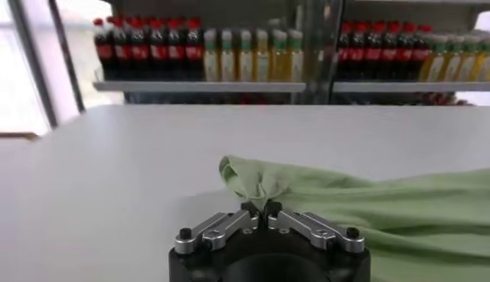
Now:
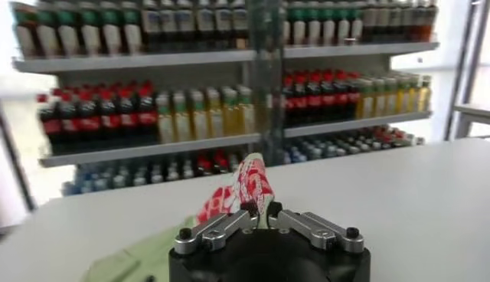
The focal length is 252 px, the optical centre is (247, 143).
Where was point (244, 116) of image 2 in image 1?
[292, 63]
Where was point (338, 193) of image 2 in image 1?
[387, 137]
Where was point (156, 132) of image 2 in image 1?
[201, 68]
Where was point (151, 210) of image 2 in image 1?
[188, 125]
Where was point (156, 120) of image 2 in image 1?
[202, 56]
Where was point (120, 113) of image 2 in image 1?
[168, 45]
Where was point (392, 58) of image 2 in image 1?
[479, 14]
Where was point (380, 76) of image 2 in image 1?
[460, 32]
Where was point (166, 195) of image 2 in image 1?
[204, 115]
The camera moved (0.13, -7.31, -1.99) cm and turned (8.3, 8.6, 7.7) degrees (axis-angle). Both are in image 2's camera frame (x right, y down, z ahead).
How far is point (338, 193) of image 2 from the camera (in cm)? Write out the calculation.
In image 1: (387, 137)
Lens distortion: small
Corrected for the turn = (387, 137) rotated by (-8.3, -8.6, -7.7) degrees = (342, 158)
Shift in y = 158 - 193 = -35 px
Pixels from centre = 158 - 143 = 15 px
Depth = (focal length * move down - pixels from centre * move ahead) / shift = (252 * (-7.31) - 15 * (-1.99)) / (-35) = (-1842.12 - (-29.85)) / (-35) = -1812.27 / (-35) = 51.8 cm
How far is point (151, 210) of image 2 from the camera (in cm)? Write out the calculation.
In image 1: (188, 125)
Lens distortion: small
Corrected for the turn = (188, 125) rotated by (-8.3, -8.6, -7.7) degrees = (147, 173)
Shift in y = 173 - 210 = -37 px
Pixels from centre = 173 - 143 = 30 px
Depth = (focal length * move down - pixels from centre * move ahead) / shift = (252 * (-7.31) - 30 * (-1.99)) / (-37) = (-1842.12 - (-59.7)) / (-37) = -1782.42 / (-37) = 48.2 cm
